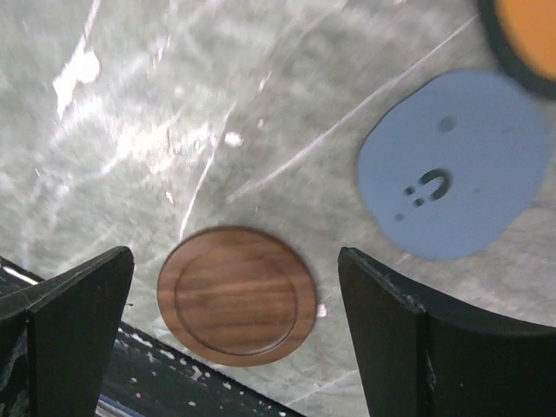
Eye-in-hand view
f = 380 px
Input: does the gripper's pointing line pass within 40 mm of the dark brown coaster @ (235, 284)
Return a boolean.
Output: false
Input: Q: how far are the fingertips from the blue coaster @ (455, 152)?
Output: 112 mm from the fingertips.
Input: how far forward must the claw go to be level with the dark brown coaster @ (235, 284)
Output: 20 mm along the approach axis.
